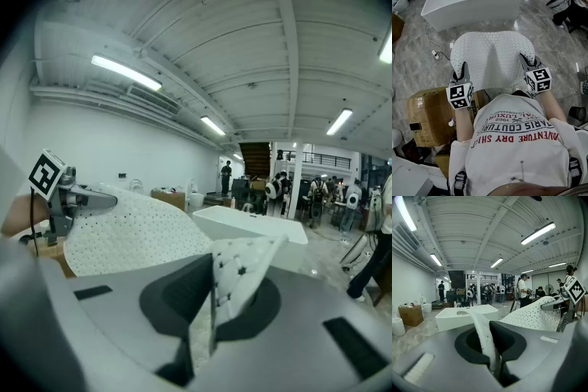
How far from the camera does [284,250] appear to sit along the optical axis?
2.897 ft

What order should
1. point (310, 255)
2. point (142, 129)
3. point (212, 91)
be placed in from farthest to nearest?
point (142, 129) → point (212, 91) → point (310, 255)

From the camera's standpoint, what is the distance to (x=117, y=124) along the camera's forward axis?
7.544ft

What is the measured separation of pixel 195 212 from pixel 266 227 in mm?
1093

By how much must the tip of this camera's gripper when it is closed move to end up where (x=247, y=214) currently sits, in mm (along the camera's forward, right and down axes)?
(1624, 821, 257)

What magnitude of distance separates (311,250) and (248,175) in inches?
172.89

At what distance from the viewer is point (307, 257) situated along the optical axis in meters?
1.264

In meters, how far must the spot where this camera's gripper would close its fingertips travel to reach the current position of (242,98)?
3.028

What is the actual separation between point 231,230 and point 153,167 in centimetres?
288.6

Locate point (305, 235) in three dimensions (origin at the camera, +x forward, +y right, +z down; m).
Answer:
(0.903, 1.201, 0.456)

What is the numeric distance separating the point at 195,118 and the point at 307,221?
15.884 ft

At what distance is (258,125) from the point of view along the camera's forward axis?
9.861ft

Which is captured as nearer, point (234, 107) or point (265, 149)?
point (234, 107)

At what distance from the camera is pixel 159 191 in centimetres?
317.7

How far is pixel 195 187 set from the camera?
181.10 inches

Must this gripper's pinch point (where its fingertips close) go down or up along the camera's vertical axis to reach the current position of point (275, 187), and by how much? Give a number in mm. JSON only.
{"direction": "up", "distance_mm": 244}

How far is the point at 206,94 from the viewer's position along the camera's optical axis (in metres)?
1.994

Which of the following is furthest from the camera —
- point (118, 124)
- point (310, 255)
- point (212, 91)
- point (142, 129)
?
point (142, 129)

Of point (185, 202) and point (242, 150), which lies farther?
point (242, 150)

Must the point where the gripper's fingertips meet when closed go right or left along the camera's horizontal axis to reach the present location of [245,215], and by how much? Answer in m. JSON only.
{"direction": "right", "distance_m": 0.784}

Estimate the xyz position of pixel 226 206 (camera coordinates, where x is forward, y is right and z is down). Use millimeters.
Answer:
(4677, 1256, 437)

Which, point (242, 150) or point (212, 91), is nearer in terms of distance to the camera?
point (212, 91)

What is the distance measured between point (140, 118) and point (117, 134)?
725 millimetres

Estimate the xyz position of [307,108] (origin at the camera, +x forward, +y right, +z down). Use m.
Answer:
(1.450, 2.389, -2.023)

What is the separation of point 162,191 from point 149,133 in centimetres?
165.3

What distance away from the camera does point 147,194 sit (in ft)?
10.838

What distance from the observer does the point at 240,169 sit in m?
6.616
